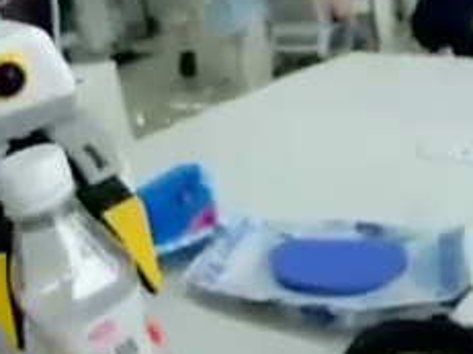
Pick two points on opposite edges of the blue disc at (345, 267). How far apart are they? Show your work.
Physical size ≈ 10.4 cm
Opposite edges: (271, 267), (406, 267)
Apparent size = 406 - 271 = 135 px
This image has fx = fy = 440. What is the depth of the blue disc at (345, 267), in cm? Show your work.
Depth = focal length × physical size / apparent size = 440 × 10.4 / 135 = 33.9 cm
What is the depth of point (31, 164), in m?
0.15
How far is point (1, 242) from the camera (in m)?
0.19
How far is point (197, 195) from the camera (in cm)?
40.6
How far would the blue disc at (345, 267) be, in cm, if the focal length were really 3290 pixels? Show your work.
Depth = focal length × physical size / apparent size = 3290 × 10.4 / 135 = 253.5 cm
